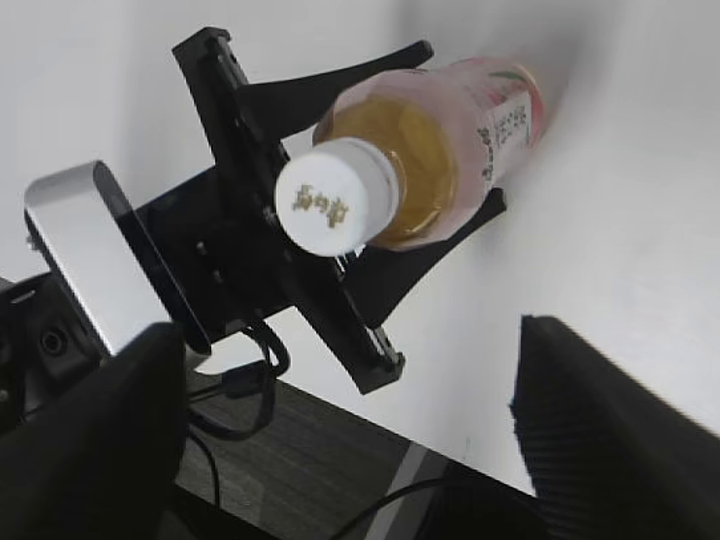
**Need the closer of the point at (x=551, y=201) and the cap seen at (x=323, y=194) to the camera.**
It's the cap seen at (x=323, y=194).

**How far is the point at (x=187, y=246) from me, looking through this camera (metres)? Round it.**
Its depth is about 0.24 metres.

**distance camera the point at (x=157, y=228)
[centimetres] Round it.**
25 centimetres, roughly.

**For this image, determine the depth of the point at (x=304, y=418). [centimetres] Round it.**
About 143 centimetres.

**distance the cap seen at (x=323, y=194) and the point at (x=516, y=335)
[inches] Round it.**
Straight line: 10 inches.

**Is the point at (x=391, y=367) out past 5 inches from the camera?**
Yep

